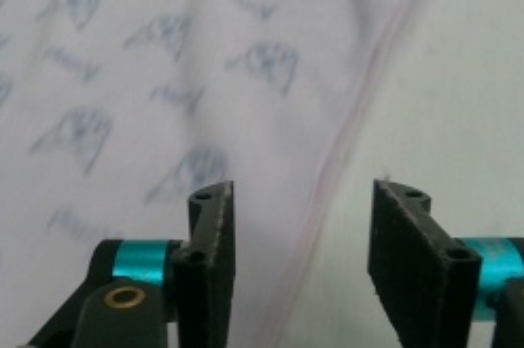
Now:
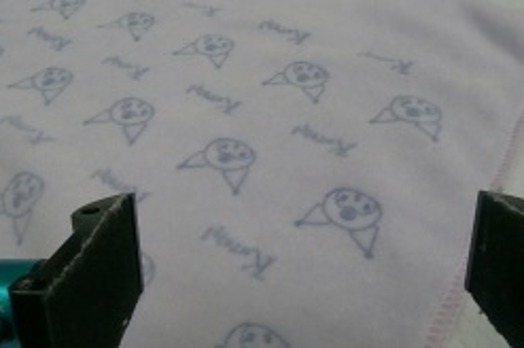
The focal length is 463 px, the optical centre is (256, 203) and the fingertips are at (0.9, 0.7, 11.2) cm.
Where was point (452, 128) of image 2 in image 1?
[308, 73]
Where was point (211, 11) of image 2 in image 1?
out of view
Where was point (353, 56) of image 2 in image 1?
[217, 3]
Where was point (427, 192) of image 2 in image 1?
[279, 146]
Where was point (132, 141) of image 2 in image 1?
out of view
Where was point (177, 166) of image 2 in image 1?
[30, 145]
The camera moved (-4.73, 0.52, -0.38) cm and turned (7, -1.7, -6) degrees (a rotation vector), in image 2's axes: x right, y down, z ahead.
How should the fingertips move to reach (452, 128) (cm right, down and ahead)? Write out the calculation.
Same point in image 1: (308, 73)
Lens distortion: small
With the camera's turn undone = (308, 73) rotated by (-7, 1.7, 6) degrees = (331, 138)
Parallax in x = 331 − 452 = -121 px
Pixels from centre = 331 − 256 = 75 px
Depth = (focal length × move right − pixels from centre × move ahead) / parallax = (463 × (-4.73) − 75 × (-0.38)) / (-121) = (-2189.99 − (-28.5)) / (-121) = -2161.49 / (-121) = 17.9 cm
Right of the camera = (x − centre x) × depth / focal length = (452 − 256) × 17.9 / 463 = 7.6 cm
Down from the camera = (y − centre y) × depth / focal length = (128 − 203) × 17.9 / 463 = -2.9 cm
From the fingertips = (right, down, depth) − fingertips = (7.6, -2.9, 17.9) − (0.9, 0.7, 11.2) = (6.7, -3.6, 6.7) cm
Between the fingers? no
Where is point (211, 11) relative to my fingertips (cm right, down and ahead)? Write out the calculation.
Same point in image 1: out of view, so can't triangulate
Depth by eye ≈ 25.8 cm
Right of the camera = (x − centre x) × depth / focal length = (211 − 256) × 25.8 / 463 = -2.5 cm
Down from the camera = (y − centre y) × depth / focal length = (11 − 203) × 25.8 / 463 = -10.7 cm
From the fingertips = (right, down, depth) − fingertips = (-2.5, -10.7, 25.8) − (0.9, 0.7, 11.2) = (-3.4, -11.4, 14.6) cm
Between the fingers? no
